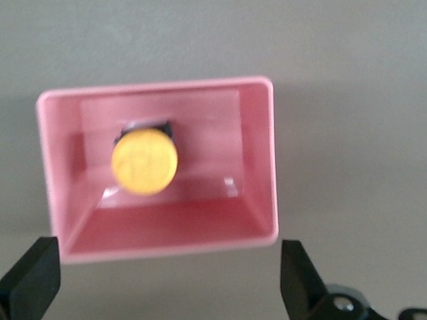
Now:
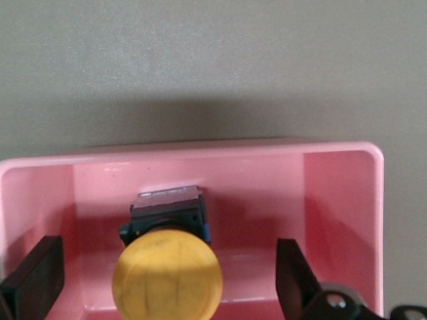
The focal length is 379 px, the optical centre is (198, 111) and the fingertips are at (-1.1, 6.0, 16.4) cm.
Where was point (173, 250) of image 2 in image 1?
[146, 139]
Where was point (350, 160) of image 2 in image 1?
[257, 90]
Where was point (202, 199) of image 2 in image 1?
[168, 123]
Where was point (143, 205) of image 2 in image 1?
[130, 128]
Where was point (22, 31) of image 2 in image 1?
[42, 14]
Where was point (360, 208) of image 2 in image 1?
[262, 120]
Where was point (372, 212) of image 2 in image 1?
[268, 122]
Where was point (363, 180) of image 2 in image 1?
[262, 102]
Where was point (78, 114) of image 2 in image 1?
[83, 71]
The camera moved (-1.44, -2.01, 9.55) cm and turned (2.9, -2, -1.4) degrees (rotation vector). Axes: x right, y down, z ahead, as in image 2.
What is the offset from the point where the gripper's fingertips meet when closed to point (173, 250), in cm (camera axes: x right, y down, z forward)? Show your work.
Same point in image 1: (146, 139)
Lens distortion: small
Corrected for the turn = (146, 139) rotated by (-2.9, 2, 1.4) degrees = (158, 157)
Shift in y = 157 − 250 = -93 px
Pixels from centre = 157 − 111 = 46 px
Depth = (focal length × move down − pixels from centre × move ahead) ÷ shift = (379 × (-2.01) − 46 × 9.55) ÷ (-93) = (-761.79 − 439.3) ÷ (-93) = -1201.09 ÷ (-93) = 12.9 cm
Right of the camera = (x − centre x) × depth ÷ focal length = (173 − 198) × 12.9 ÷ 379 = -0.9 cm
Down from the camera = (y − centre y) × depth ÷ focal length = (250 − 111) × 12.9 ÷ 379 = 4.7 cm
Offset = (right, down, depth) − fingertips = (-0.9, 4.7, 12.9) − (-1.1, 6.0, 16.4) = (0.2, -1.3, -3.5) cm
Is that point where the fingertips would close? maybe
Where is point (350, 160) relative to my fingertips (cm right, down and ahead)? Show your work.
Same point in image 1: (257, 90)
Lens distortion: small
Corrected for the turn = (257, 90) rotated by (-2.9, 2, 1.4) degrees = (271, 111)
Shift in x = 271 − 350 = -79 px
Pixels from centre = 271 − 198 = 73 px
Depth = (focal length × move right − pixels from centre × move ahead) ÷ shift = (379 × (-1.44) − 73 × 9.55) ÷ (-79) = (-545.76 − 697.15) ÷ (-79) = -1242.91 ÷ (-79) = 15.7 cm
Right of the camera = (x − centre x) × depth ÷ focal length = (350 − 198) × 15.7 ÷ 379 = 6.3 cm
Down from the camera = (y − centre y) × depth ÷ focal length = (160 − 111) × 15.7 ÷ 379 = 2.0 cm
Offset = (right, down, depth) − fingertips = (6.3, 2.0, 15.7) − (-1.1, 6.0, 16.4) = (7.4, -4.0, -0.7) cm
Is that point where the fingertips would close? no
